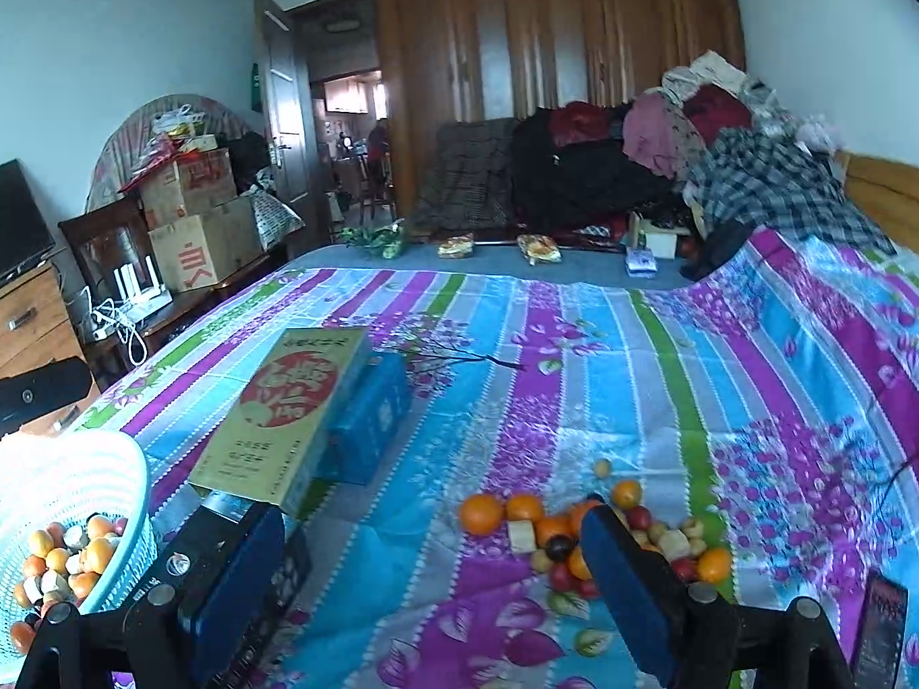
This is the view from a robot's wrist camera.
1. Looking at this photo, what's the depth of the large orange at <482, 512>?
39.3 cm
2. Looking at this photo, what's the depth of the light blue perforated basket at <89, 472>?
38.4 cm
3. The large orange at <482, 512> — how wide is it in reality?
4.5 cm
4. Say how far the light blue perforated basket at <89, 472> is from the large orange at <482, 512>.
48.7 cm
